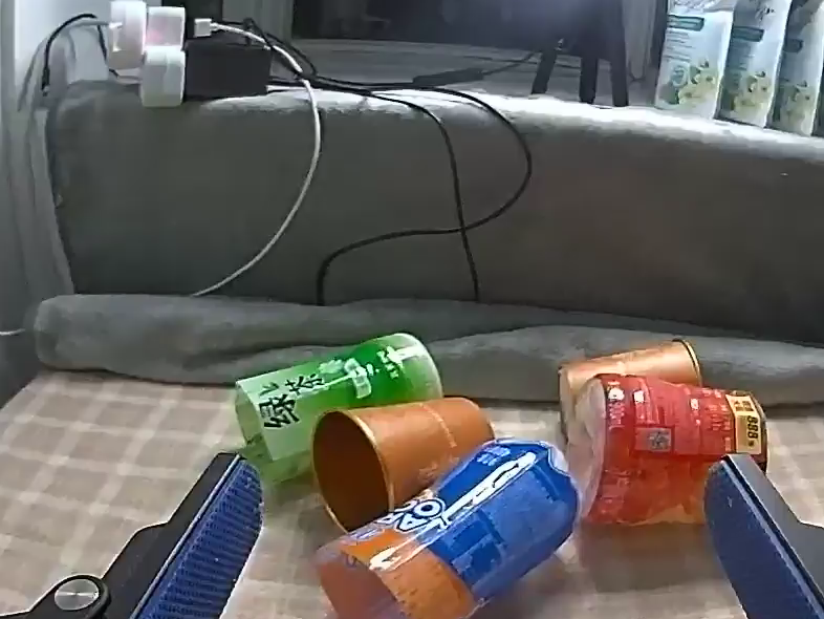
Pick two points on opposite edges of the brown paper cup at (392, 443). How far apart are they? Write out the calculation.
Actual span ≈ 9.7 cm
Edge pixels: (318, 484), (471, 400)
Span in pixels = √((471 − 318)² + (484 − 400)²) = 175 px
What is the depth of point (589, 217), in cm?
46.3
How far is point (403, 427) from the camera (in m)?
0.316
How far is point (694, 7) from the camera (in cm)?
59.2
